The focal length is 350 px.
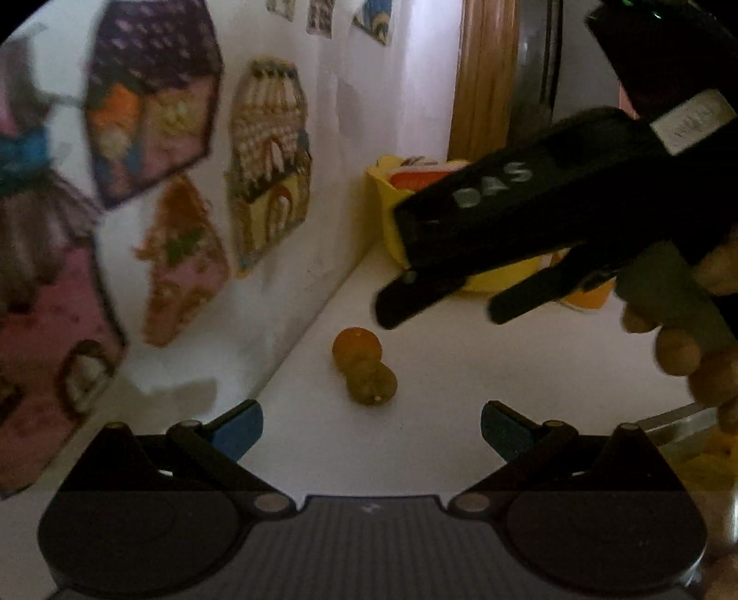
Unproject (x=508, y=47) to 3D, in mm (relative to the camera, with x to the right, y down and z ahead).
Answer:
(171, -341, 300)

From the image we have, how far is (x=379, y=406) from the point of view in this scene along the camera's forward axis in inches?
7.97

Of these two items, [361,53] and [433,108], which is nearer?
[361,53]

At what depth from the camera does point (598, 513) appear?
0.04 m

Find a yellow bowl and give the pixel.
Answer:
(387, 203)

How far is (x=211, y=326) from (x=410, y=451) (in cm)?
12.1

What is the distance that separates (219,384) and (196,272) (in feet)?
0.18

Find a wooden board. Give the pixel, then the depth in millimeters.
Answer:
(485,74), 328 millimeters

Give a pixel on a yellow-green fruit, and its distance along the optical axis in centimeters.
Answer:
(372, 383), 19.1 centimeters

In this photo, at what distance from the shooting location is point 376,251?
380 mm

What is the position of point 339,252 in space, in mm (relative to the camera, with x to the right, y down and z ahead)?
(-28, -58, 290)

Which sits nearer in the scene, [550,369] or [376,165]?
[550,369]

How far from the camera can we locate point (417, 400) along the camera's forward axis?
0.687 ft

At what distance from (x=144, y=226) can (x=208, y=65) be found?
2.37 inches

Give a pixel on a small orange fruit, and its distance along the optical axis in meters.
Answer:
(356, 345), 0.212 meters

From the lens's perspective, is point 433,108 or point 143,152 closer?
point 143,152

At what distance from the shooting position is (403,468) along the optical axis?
0.17m

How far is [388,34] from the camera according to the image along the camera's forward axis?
0.27 meters

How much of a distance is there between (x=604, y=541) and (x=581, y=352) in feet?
0.88

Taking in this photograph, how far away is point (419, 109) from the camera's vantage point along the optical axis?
386 mm

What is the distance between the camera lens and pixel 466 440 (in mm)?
185
